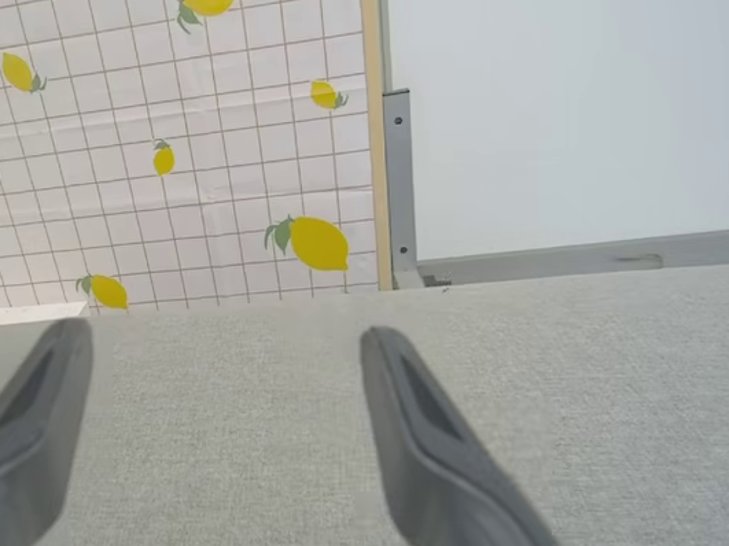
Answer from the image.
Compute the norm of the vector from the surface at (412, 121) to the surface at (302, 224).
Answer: ~27.4 centimeters
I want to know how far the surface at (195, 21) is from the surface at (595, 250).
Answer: ~76.8 centimeters
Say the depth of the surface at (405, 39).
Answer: ~107.9 centimeters
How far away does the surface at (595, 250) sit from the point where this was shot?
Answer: ~125.8 centimeters
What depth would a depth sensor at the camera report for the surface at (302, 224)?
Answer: ~99.3 centimeters
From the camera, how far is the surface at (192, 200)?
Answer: ~96.4 centimeters
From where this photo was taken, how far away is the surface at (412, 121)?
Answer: ~113.4 centimeters
